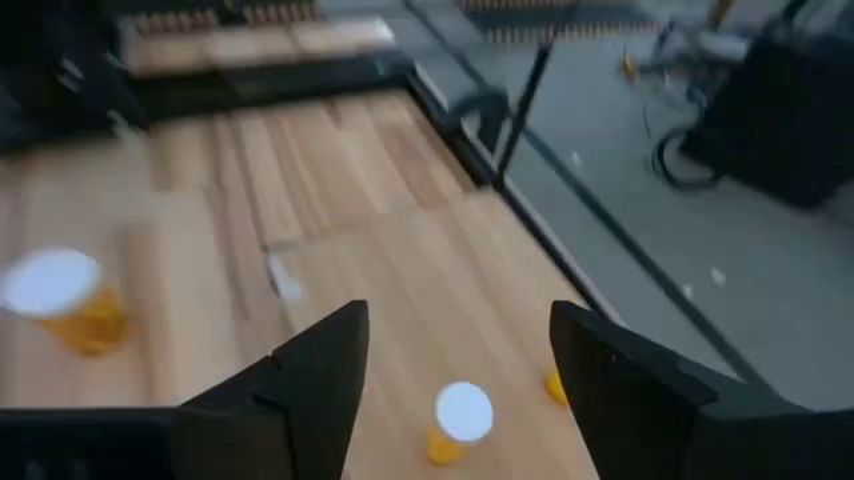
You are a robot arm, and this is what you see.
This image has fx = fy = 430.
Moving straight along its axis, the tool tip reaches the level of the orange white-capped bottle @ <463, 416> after 5.9 centimeters.
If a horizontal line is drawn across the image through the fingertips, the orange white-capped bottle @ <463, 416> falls below it.
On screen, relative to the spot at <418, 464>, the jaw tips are higher.
